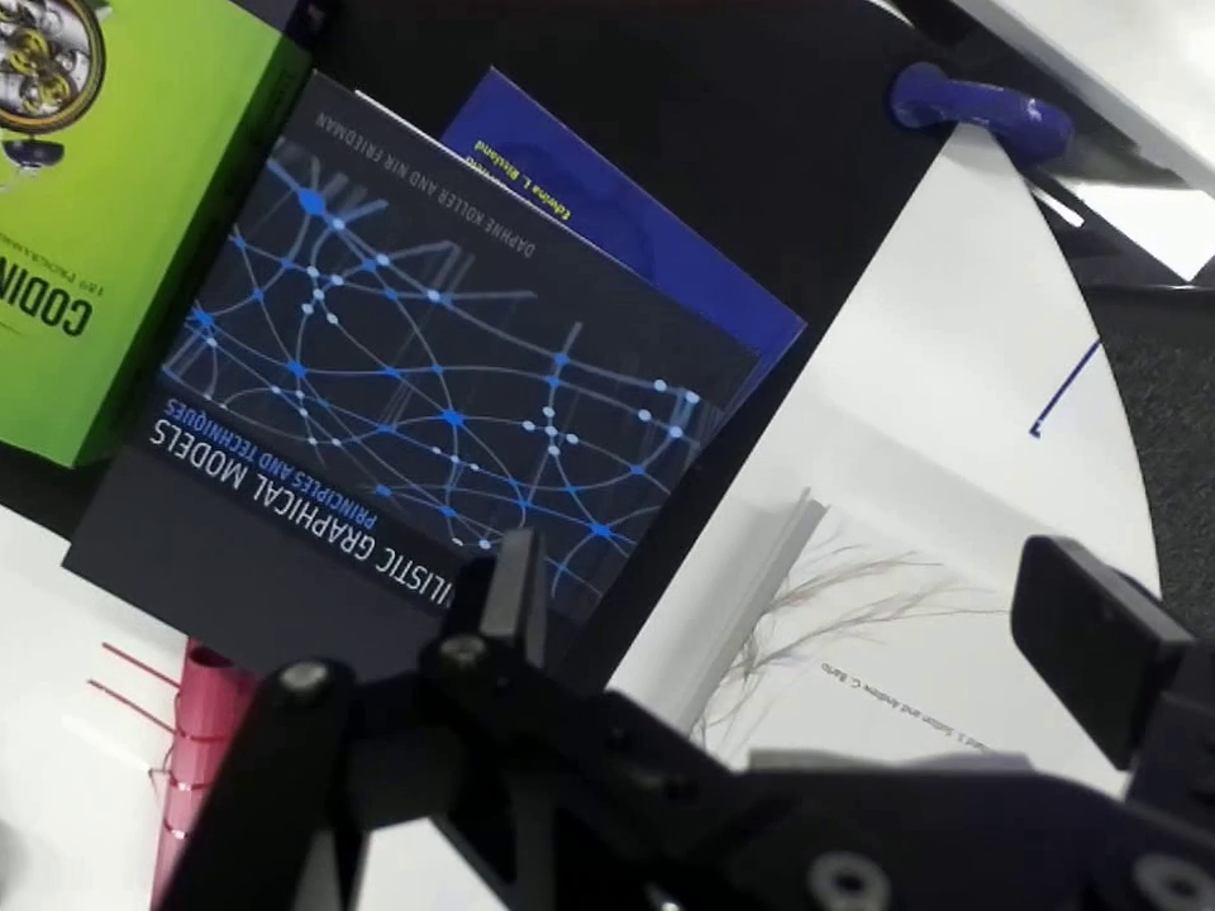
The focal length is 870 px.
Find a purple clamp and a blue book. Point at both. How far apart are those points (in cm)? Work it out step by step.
Purple clamp: at (980, 108), depth ≈ 39.9 cm
Blue book: at (644, 241), depth ≈ 39.8 cm
Difference across the image ≈ 16.7 cm
Depth difference = 39.9 - 39.8 = 0.1 cm
Straight-line distance = √(difference across the image² + depth difference²) = √(16.7² + 0.1²) = 16.7 cm
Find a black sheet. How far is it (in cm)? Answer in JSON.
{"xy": [795, 115], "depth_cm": 42.1}
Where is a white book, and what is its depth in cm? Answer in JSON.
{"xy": [884, 669], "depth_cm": 44.3}
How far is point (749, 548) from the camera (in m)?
0.468
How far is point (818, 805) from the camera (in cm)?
8.1
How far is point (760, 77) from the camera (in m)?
0.417
